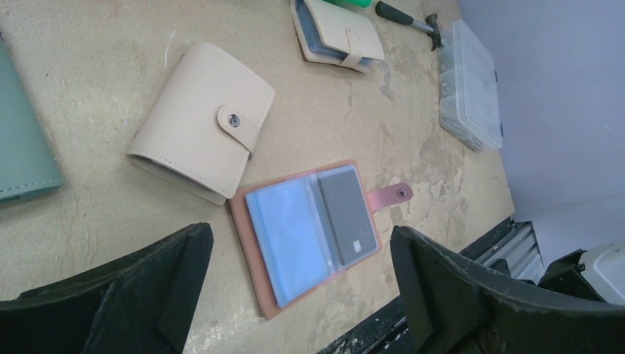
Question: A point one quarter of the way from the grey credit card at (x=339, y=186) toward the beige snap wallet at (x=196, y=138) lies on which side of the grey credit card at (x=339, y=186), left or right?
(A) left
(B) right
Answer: (A) left

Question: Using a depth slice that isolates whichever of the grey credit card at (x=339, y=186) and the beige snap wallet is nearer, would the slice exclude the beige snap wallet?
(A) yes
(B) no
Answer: (B) no

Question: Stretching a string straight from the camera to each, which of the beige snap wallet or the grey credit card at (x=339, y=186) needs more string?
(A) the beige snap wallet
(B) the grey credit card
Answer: (B) the grey credit card

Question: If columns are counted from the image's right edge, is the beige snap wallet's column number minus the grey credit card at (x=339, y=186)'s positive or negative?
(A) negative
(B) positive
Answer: (B) positive

